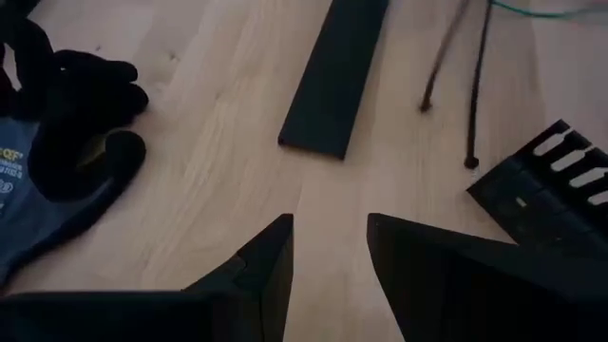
Input: Working left-to-right across the frame, which of the flat strip and the glove gets handled last, the glove or the flat strip?
Output: the flat strip
Input: If you cut the picture in two and binned the half without the glove, which half, right or left, did you bin?
Output: right
